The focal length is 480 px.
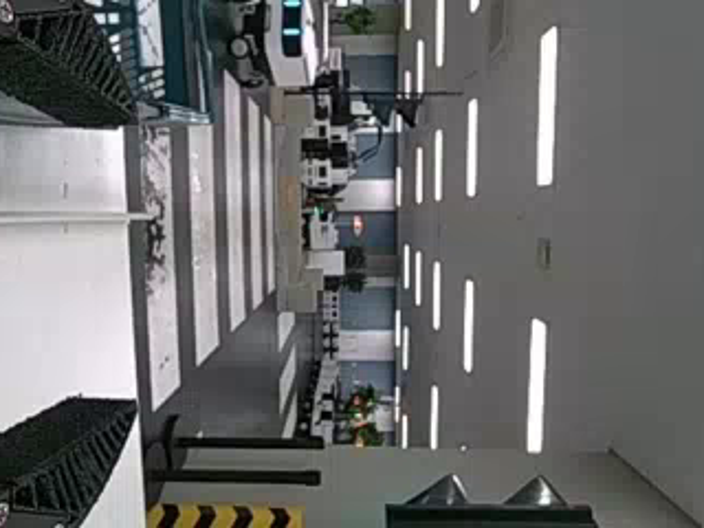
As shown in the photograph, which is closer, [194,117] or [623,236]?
[194,117]

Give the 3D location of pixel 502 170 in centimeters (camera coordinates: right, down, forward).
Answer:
(160.5, -101.0, 526.4)

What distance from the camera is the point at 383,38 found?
1134.4 cm

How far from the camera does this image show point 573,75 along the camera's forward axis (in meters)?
3.659

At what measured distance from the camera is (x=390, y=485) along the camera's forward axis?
269.3 cm

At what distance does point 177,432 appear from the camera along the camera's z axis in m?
2.750

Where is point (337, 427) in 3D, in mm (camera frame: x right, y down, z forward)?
(-329, 3506, 10211)

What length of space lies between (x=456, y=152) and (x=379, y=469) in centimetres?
558.6

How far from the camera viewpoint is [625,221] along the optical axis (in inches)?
117.58

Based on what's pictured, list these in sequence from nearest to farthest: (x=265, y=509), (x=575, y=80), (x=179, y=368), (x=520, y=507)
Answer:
(x=520, y=507)
(x=265, y=509)
(x=179, y=368)
(x=575, y=80)

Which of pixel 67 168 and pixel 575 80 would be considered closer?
pixel 67 168

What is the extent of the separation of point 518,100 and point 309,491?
407.4cm

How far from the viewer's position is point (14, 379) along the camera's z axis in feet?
1.319

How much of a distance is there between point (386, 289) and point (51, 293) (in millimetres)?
11552

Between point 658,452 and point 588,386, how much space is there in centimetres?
76.5

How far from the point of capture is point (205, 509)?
238.4cm

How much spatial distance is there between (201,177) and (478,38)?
4.448m

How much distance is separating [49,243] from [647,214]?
9.996 ft

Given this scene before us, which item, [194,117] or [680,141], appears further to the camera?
[680,141]

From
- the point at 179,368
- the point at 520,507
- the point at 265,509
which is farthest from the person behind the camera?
the point at 179,368

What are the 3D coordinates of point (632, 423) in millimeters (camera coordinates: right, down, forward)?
(1635, 937, 2919)

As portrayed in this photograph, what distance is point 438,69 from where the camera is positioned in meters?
8.428

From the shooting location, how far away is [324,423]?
9.510m
